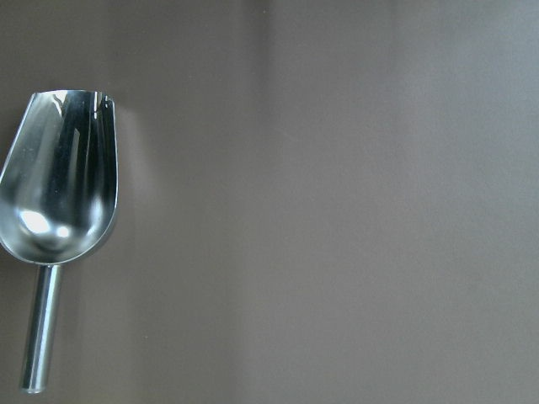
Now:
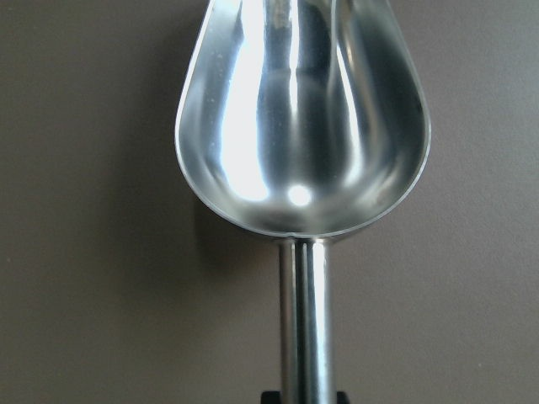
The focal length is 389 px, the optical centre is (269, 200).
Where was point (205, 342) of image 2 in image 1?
[11, 304]
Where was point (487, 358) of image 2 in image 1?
[151, 331]
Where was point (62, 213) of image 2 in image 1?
out of view
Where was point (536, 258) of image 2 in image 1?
[187, 284]
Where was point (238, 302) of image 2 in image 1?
[29, 286]
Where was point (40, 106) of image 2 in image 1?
out of view
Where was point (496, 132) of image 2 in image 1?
[179, 212]
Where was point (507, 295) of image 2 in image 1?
[168, 301]
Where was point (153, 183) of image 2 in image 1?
out of view
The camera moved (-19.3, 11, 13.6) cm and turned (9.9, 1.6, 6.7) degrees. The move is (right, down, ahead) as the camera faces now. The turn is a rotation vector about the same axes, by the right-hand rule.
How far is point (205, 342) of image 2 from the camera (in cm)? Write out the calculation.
Match in image 1: (11, 304)
Lens distortion: small
Without the rotation = (11, 304) rotated by (-9.9, -1.6, -6.7) degrees = (-5, 417)
Shift in x = -5 − 205 = -210 px
Pixels from centre = -5 − 269 = -274 px
Depth = (focal length × move right − pixels from centre × move ahead) ÷ shift = (389 × (-19.3) − (-274) × 13.6) ÷ (-210) = (-7507.7 − (-3726.4)) ÷ (-210) = -3781.3 ÷ (-210) = 18.0 cm
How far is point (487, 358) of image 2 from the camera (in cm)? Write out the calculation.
Match in image 1: (151, 331)
Lens distortion: small
Without the rotation = (151, 331) rotated by (-9.9, -1.6, -6.7) degrees = (151, 428)
Shift in x = 151 − 487 = -336 px
Pixels from centre = 151 − 269 = -118 px
Depth = (focal length × move right − pixels from centre × move ahead) ÷ shift = (389 × (-19.3) − (-118) × 13.6) ÷ (-336) = (-7507.7 − (-1604.8)) ÷ (-336) = -5902.9 ÷ (-336) = 17.6 cm
